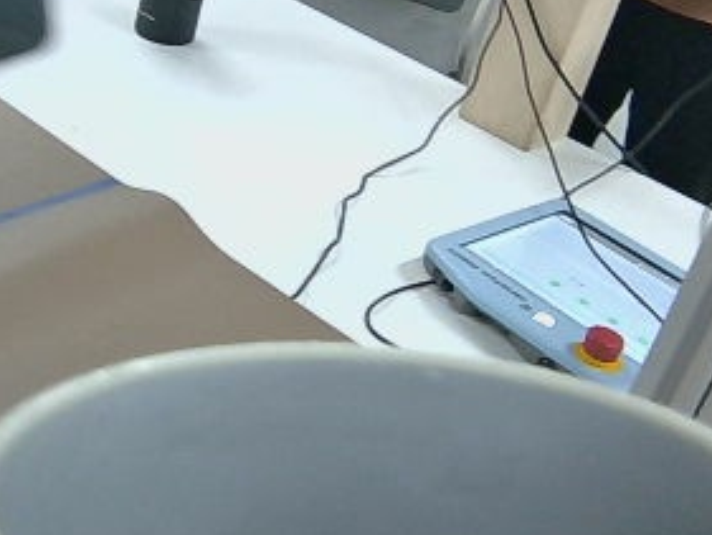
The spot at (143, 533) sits 15.3 cm from the camera.
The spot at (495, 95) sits 128.4 cm from the camera.
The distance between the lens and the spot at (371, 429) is 16.2 cm.
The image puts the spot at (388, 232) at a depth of 104.8 cm.
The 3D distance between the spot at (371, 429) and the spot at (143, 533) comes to 3.3 cm.
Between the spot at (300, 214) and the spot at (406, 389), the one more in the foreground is the spot at (406, 389).
